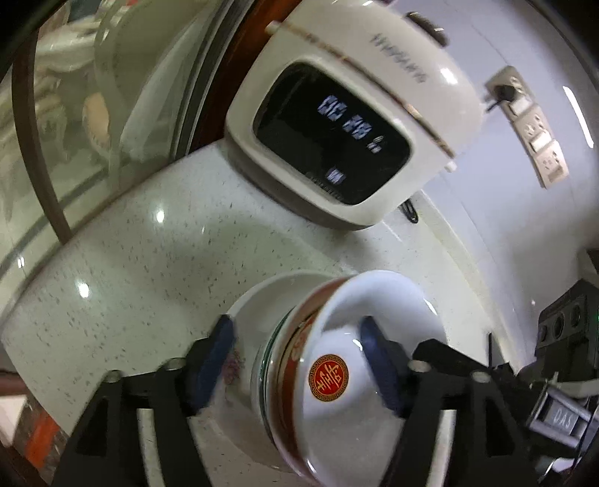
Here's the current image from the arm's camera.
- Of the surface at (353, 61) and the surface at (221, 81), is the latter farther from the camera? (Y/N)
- Y
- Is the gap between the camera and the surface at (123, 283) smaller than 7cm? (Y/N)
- N
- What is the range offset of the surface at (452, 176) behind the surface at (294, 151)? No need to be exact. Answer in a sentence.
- The distance from the camera to the surface at (452, 176) exceeds that to the surface at (294, 151) by 20cm.
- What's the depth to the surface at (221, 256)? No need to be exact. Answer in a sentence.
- In camera coordinates, the surface at (221, 256) has a depth of 19cm.
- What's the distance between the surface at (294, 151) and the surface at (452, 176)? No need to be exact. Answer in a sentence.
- The Euclidean distance from the surface at (294, 151) to the surface at (452, 176) measures 38cm.
